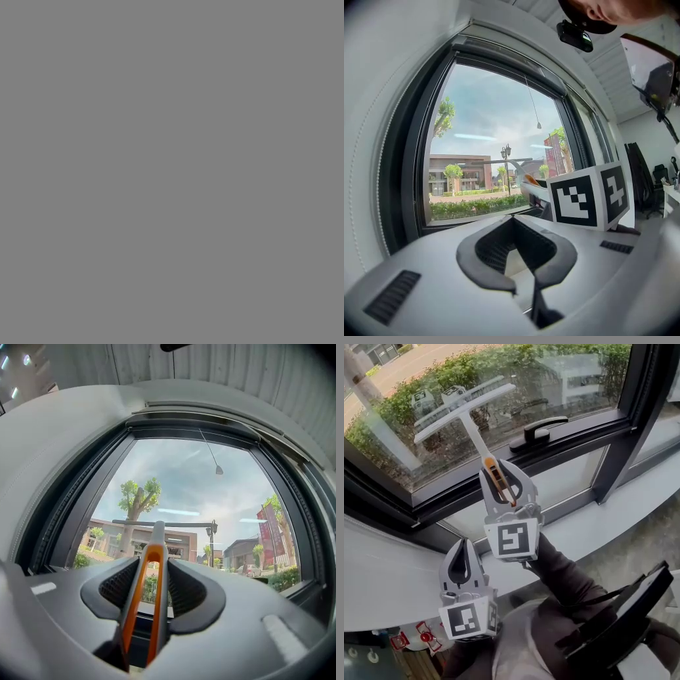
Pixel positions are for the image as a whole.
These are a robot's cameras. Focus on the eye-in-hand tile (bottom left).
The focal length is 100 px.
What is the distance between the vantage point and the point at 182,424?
1.413 feet

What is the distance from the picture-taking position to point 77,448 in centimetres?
22.8

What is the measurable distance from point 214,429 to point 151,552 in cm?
65.5

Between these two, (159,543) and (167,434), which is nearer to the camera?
(159,543)

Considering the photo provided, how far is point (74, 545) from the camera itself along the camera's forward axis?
0.684 feet

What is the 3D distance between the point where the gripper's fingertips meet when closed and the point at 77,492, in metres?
0.29

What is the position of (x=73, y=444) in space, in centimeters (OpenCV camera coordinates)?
(-31.5, -23.5, 20.6)

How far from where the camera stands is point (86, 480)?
243 millimetres

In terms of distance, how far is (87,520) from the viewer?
0.865 feet

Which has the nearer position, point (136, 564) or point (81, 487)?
point (136, 564)

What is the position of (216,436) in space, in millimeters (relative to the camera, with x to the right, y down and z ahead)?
(279, -409, 442)

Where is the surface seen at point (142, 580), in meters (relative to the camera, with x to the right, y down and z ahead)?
(-0.021, 0.061, 0.076)

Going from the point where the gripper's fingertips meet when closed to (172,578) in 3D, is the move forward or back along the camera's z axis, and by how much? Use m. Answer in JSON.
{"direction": "back", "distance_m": 0.022}

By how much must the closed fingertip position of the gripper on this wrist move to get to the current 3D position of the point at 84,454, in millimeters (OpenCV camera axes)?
(-269, -254, 139)

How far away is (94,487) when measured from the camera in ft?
0.91

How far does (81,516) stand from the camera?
0.761 ft

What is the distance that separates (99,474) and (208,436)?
579 mm

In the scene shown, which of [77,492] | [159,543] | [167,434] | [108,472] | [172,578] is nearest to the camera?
[172,578]

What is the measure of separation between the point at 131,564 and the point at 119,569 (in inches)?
0.68

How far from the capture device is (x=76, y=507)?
0.696 ft

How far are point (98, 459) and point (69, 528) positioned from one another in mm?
257

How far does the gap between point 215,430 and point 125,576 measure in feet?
2.26

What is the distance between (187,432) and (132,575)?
62.9 cm

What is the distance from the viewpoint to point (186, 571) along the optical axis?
73 millimetres

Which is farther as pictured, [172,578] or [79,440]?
[79,440]

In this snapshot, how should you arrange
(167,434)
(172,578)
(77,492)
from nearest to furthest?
(172,578) → (77,492) → (167,434)
